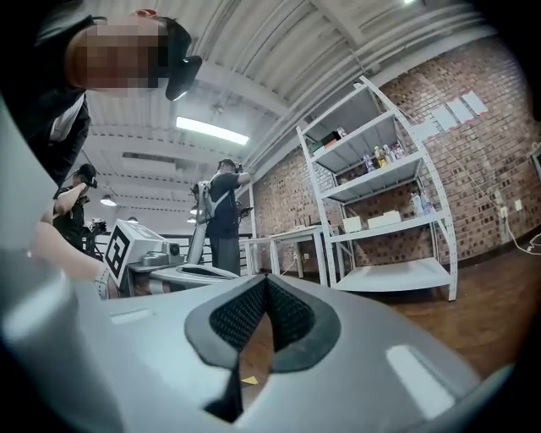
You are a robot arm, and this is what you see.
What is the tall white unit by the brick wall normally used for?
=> Storing things on shelves
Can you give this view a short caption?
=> Gripper's view of a brick-walled workshop
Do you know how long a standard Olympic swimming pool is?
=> A standard Olympic swimming pool is 50 metres long.
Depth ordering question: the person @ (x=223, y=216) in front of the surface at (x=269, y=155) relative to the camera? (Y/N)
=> Y
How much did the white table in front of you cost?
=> I can't tell what the table cost just from looking at it.
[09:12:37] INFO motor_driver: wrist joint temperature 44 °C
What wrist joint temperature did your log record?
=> 44 °C
